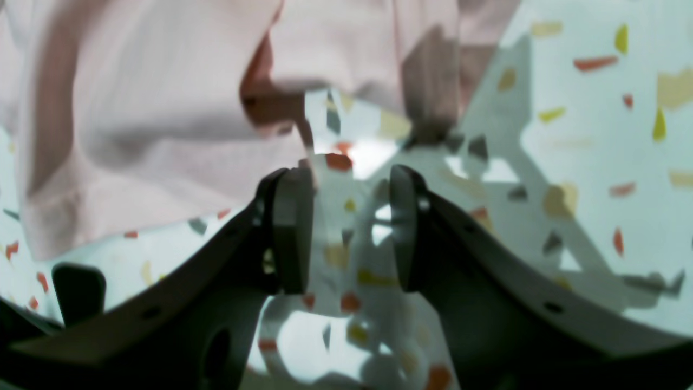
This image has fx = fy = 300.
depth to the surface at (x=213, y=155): 133 mm.
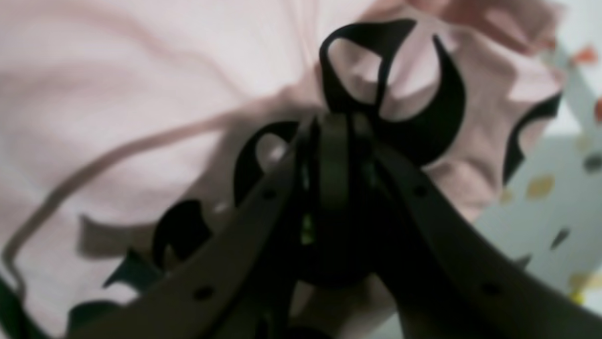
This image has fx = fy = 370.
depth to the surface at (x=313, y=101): 126 mm.
